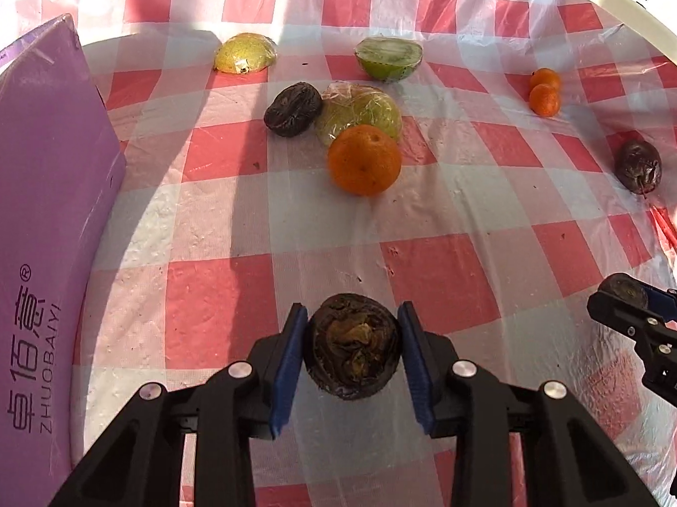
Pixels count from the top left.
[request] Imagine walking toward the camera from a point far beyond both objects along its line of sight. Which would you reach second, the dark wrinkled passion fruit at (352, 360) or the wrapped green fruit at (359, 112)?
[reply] the dark wrinkled passion fruit
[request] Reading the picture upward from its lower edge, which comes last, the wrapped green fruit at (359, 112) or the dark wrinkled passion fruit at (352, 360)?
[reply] the wrapped green fruit
